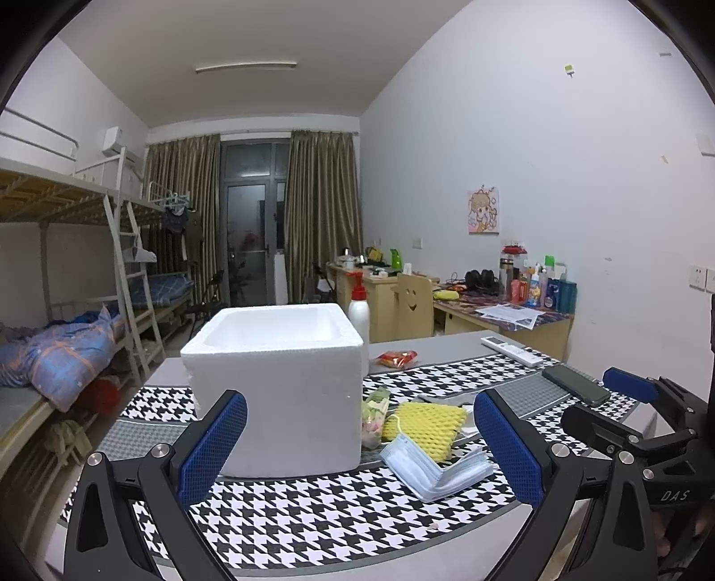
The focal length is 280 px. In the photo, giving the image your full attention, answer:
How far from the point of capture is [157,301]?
8.041 feet

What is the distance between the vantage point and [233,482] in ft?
0.815

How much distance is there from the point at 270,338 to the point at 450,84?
2.406 metres

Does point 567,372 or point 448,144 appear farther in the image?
point 448,144

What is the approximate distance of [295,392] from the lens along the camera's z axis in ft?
0.801

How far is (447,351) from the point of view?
651 mm

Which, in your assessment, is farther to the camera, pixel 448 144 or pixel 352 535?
pixel 448 144

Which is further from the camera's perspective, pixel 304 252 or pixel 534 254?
pixel 304 252

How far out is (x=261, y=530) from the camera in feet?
0.626

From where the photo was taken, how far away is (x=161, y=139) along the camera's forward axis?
2748mm

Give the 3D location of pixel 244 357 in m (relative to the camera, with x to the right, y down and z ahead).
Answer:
(-0.102, 0.041, 0.226)

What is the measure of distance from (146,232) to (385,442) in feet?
14.174

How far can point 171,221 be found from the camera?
232.3 centimetres

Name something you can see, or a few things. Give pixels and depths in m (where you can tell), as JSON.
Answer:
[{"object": "yellow foam net", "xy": [425, 425]}, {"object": "small clear packet", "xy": [373, 416]}, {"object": "white foam box", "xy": [277, 385], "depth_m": 0.238}]

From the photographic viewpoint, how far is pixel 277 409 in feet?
0.797

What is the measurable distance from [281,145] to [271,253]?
5.624 feet

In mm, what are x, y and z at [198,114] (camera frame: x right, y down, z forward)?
(-2383, -2905, 2739)

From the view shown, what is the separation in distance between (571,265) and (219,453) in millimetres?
1464
